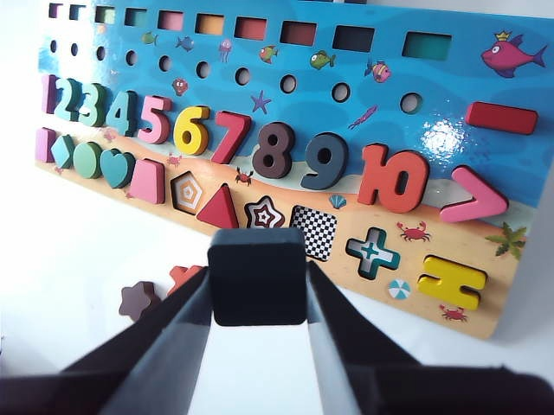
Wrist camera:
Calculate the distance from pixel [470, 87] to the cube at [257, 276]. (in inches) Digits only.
7.0
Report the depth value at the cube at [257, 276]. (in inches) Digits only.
4.5
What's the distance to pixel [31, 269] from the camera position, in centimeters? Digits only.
38.8
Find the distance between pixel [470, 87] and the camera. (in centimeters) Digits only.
22.2
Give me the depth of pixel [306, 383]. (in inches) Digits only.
10.7
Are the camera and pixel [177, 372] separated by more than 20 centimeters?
no
